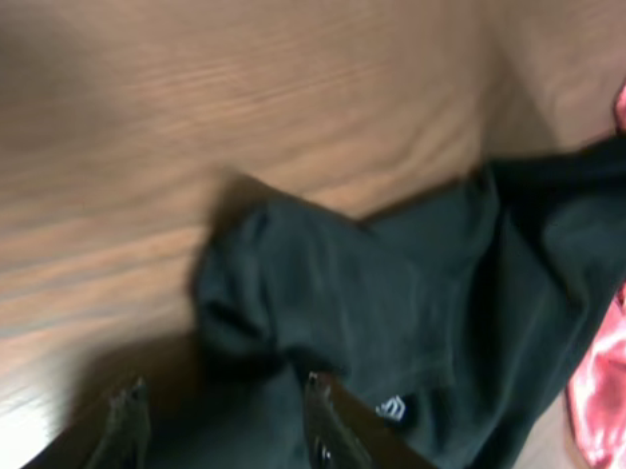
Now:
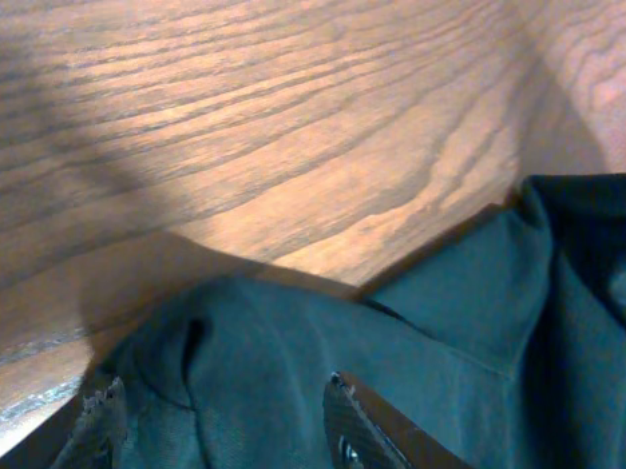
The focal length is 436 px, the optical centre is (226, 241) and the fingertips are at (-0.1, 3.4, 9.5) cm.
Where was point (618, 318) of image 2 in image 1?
[543, 261]
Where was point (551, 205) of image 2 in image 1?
[502, 180]
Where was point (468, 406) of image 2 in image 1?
[424, 304]
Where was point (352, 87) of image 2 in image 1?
[360, 86]
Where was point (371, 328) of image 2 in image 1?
[365, 245]
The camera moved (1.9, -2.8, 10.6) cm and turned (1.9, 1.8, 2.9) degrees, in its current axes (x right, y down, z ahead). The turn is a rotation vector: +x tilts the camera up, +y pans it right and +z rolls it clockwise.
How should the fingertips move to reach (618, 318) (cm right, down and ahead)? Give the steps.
Same point in image 1: (543, 261)
Lens distortion: small
With the camera's turn undone = (543, 261) rotated by (-1.9, -1.8, -2.9) degrees = (524, 260)
Parallax in x = 524 − 618 = -94 px
Pixels from centre = 524 − 226 = 298 px
Depth = (focal length × move right − pixels from centre × move ahead) ÷ parallax = (436 × 1.9 − 298 × 10.6) ÷ (-94) = (828.4 − 3158.8) ÷ (-94) = -2330.4 ÷ (-94) = 24.8 cm
Right of the camera ≈ 22.6 cm
Down from the camera ≈ 4.4 cm
From the fingertips = (right, down, depth) − fingertips = (22.6, 4.4, 24.8) − (-0.1, 3.4, 9.5) = (22.7, 1.0, 15.3) cm
Between the fingers? no
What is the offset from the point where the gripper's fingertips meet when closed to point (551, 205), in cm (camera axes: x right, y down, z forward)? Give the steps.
Same point in image 1: (502, 180)
Lens distortion: small
With the camera's turn undone = (502, 180) rotated by (-1.9, -1.8, -2.9) degrees = (479, 182)
Parallax in x = 479 − 551 = -72 px
Pixels from centre = 479 − 226 = 253 px
Depth = (focal length × move right − pixels from centre × move ahead) ÷ parallax = (436 × 1.9 − 253 × 10.6) ÷ (-72) = (828.4 − 2681.8) ÷ (-72) = -1853.4 ÷ (-72) = 25.7 cm
Right of the camera ≈ 19.4 cm
Down from the camera ≈ -2.2 cm
From the fingertips = (right, down, depth) − fingertips = (19.4, -2.2, 25.7) − (-0.1, 3.4, 9.5) = (19.5, -5.6, 16.2) cm
Between the fingers? no
